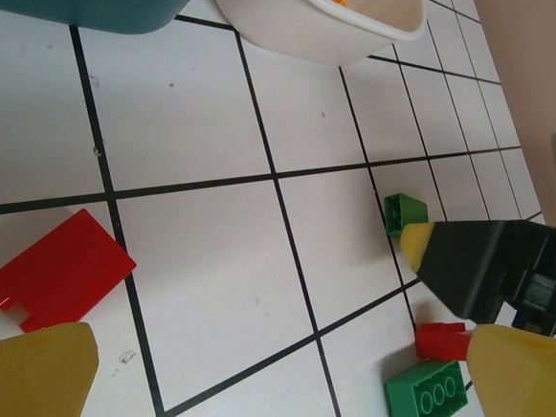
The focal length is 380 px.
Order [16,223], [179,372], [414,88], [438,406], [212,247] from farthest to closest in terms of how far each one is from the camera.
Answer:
[414,88], [438,406], [212,247], [179,372], [16,223]

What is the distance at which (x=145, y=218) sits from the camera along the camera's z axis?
0.179m

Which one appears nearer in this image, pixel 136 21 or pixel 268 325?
pixel 136 21

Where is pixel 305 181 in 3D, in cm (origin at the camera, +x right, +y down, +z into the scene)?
(1.8, -1.8, 25.3)

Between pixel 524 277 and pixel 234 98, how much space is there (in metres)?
0.191

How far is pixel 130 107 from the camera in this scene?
0.186 m

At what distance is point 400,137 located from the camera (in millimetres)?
343

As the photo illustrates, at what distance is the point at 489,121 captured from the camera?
0.500m

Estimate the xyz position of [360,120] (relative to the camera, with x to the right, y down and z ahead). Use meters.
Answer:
(0.067, -0.072, 0.309)

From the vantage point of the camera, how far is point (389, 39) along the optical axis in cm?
25.5

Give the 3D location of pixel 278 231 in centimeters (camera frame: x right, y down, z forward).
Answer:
(0.0, 1.4, 22.8)

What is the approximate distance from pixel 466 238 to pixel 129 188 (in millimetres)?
182

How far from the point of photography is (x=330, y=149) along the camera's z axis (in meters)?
0.276

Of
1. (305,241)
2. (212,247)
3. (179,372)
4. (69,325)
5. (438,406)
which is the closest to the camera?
(69,325)

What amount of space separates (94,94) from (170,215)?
6.7cm

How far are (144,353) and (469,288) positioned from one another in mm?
173

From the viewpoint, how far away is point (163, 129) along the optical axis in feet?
0.639

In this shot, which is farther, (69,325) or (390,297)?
(390,297)

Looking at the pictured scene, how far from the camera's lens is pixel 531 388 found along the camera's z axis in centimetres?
7.3

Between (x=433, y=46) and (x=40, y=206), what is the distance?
1.455 feet

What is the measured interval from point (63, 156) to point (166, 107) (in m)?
0.059

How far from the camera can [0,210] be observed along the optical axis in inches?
5.64
